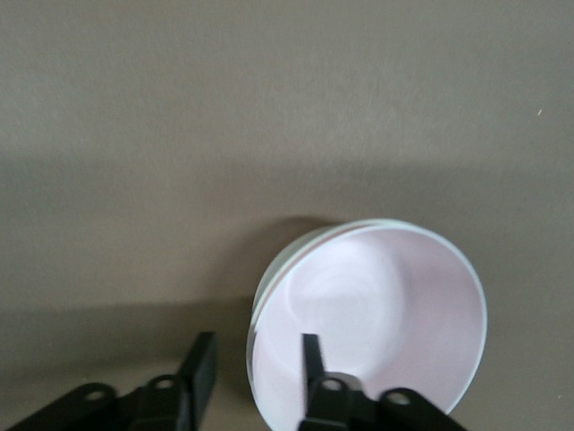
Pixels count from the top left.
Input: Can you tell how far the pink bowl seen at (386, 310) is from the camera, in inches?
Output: It's about 8.4 in away.
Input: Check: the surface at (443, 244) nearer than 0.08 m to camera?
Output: nope
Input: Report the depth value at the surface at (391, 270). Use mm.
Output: The depth is 209 mm.
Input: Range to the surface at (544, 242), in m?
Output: Roughly 0.249 m from the viewpoint.
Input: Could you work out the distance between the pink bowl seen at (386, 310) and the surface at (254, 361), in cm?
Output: approx 8.8 cm
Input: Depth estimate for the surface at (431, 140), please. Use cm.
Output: Maybe 21.6 cm.
